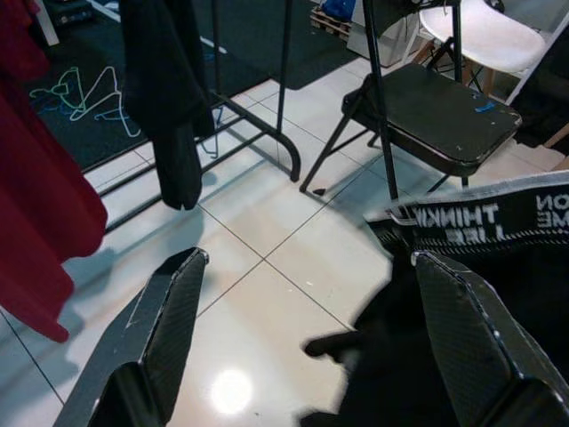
Need depth of the spot at pixel column 322, row 201 from the camera. Report lengths in inches.
45.0 inches

Estimate the distance from the camera to the spot at pixel column 457, row 138. Report lengths in inches.
33.9 inches

What's the spatial distance between the spot at pixel column 344, row 178 and the spot at pixel column 322, row 201 (inches)?
5.6 inches

